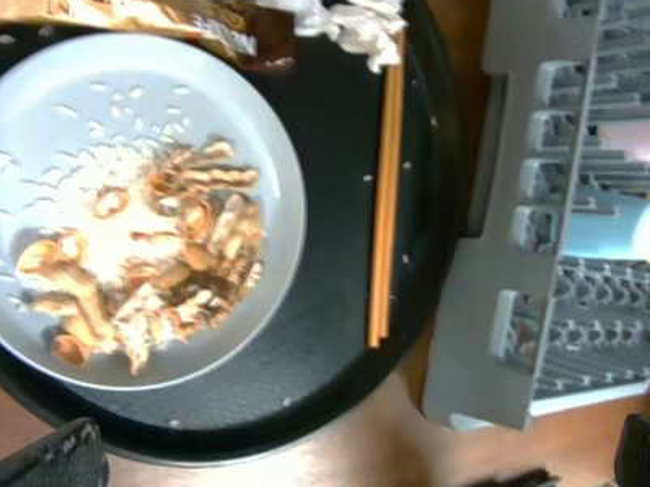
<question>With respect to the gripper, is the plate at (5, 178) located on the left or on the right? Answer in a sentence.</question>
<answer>From the hand's current position, the plate at (5, 178) is to the left.</answer>
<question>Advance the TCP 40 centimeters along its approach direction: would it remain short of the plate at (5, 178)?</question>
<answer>no</answer>
